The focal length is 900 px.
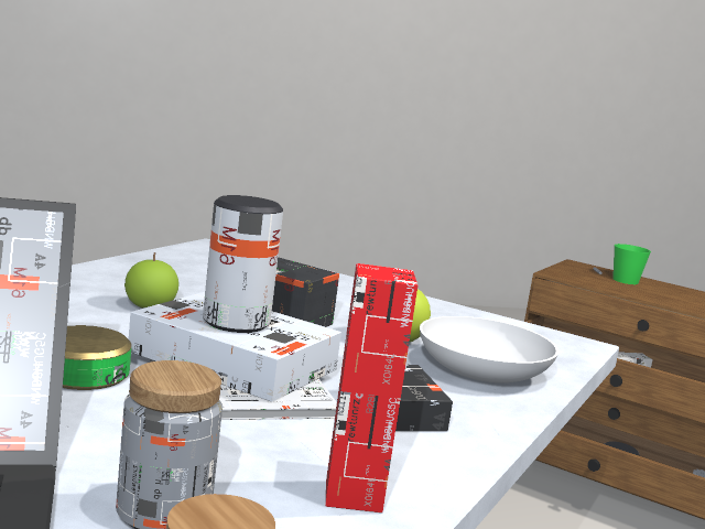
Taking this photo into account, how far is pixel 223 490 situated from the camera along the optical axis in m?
0.664

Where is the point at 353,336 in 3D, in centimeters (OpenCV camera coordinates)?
(0.0, 5.0, 63.0)

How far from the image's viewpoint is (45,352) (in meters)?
0.666

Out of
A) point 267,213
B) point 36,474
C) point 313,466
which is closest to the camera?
point 36,474

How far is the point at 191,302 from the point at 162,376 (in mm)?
344

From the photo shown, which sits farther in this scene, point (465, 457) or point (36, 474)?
point (465, 457)

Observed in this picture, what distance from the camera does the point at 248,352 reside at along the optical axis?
81.5cm

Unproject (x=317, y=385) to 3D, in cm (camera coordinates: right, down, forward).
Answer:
(-3.3, 11.6, 86.7)

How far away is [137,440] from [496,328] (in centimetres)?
57.5

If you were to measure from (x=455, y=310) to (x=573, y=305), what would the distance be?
1044 mm

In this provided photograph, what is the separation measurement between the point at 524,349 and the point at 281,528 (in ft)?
1.602

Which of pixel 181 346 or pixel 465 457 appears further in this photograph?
pixel 181 346

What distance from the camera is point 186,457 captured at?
0.580 meters

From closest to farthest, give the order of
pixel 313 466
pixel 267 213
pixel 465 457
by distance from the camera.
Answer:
pixel 313 466 < pixel 465 457 < pixel 267 213

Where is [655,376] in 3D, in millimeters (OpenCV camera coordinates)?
(658, 242, 1952)

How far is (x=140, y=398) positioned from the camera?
0.575m

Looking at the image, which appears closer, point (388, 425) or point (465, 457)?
point (388, 425)

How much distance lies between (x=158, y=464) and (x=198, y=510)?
62 mm

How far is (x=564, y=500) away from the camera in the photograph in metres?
2.116

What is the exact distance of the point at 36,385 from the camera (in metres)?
0.657

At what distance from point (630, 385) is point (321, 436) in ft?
4.492

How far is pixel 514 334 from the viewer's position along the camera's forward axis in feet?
3.454

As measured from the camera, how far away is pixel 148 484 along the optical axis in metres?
0.580
